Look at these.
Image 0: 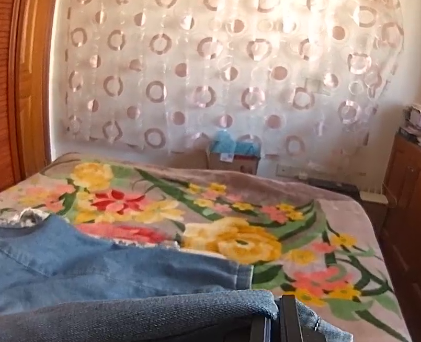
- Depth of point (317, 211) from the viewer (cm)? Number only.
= 119.3
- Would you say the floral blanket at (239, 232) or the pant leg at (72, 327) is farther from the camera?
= floral blanket
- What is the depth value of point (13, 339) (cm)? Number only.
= 10.3
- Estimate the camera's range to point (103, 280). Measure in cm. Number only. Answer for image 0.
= 34.6
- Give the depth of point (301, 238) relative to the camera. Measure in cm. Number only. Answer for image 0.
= 100.3
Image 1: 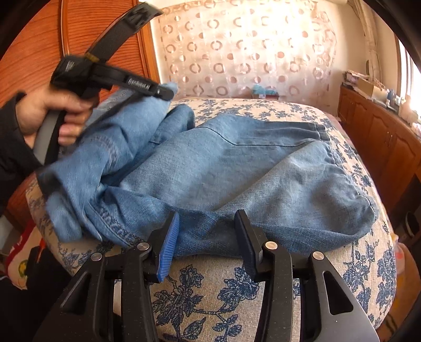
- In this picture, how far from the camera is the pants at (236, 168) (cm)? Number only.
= 17.6
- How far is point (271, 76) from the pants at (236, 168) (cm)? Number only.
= 198.6
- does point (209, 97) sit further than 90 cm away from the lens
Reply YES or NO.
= YES.
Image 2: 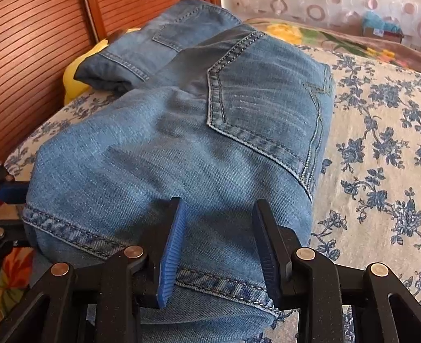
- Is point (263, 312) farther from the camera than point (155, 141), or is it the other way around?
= point (155, 141)
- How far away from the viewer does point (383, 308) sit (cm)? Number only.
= 5.3
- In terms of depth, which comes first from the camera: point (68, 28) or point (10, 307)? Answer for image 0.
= point (10, 307)
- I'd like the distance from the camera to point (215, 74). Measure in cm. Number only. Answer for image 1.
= 179.2
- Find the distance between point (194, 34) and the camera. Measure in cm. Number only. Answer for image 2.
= 36.2
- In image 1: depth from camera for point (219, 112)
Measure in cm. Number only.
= 32.7
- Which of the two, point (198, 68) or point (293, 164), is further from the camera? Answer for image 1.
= point (198, 68)
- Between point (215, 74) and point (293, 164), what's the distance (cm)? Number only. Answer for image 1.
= 207.9
